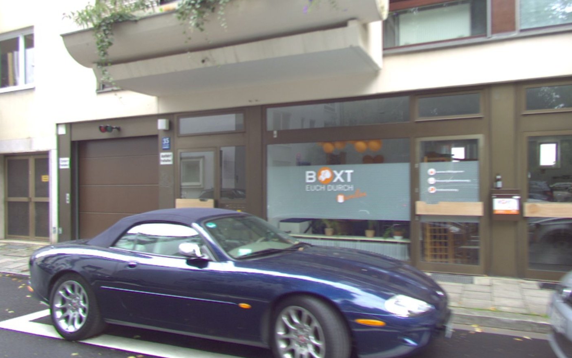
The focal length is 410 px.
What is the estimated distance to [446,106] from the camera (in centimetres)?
765

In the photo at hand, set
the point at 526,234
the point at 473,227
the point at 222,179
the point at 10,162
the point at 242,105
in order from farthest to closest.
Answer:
1. the point at 10,162
2. the point at 222,179
3. the point at 242,105
4. the point at 473,227
5. the point at 526,234

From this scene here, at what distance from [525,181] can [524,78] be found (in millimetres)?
1419

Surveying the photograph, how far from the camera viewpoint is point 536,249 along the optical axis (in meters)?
5.62

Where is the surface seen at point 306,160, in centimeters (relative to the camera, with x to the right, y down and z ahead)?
(48, -40, 941)

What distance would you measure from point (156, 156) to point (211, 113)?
1.76 metres

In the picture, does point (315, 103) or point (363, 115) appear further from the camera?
point (363, 115)

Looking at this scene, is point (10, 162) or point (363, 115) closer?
point (363, 115)

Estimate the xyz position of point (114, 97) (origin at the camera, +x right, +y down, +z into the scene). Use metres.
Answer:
(-3.72, -1.71, 9.07)

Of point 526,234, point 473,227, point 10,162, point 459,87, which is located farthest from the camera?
point 10,162

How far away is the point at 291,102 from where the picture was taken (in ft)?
23.6

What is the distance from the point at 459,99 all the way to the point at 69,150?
863cm

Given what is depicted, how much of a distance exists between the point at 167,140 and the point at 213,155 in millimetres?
1361

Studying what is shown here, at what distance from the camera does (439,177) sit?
6243mm

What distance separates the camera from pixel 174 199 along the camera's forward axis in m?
8.46

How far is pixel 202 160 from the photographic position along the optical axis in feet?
30.3

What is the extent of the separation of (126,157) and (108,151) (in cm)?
60

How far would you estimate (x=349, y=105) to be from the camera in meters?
7.51

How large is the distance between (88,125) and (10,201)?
12.4ft

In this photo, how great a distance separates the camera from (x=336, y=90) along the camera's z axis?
22.5 feet

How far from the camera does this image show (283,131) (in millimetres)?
8262

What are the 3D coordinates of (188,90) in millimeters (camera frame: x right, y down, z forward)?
(-1864, -1651, 7952)
